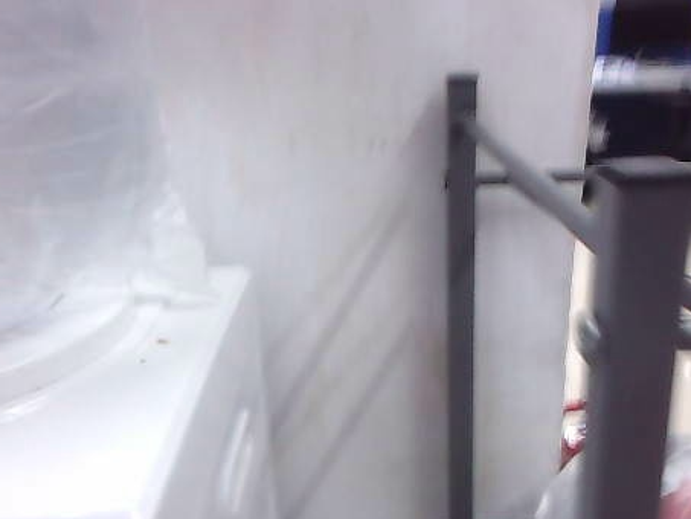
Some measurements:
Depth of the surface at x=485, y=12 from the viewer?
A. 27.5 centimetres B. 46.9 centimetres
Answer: B.
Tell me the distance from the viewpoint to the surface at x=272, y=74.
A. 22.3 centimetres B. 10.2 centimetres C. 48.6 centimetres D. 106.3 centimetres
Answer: C.
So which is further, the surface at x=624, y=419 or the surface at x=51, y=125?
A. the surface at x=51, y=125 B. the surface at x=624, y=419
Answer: A.
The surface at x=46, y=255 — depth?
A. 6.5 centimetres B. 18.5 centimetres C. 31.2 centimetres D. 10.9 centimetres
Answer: C.
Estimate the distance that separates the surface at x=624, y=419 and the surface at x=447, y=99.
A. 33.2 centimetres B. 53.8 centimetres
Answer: A.
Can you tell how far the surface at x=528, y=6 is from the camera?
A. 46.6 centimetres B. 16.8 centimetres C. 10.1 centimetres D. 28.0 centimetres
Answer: A.
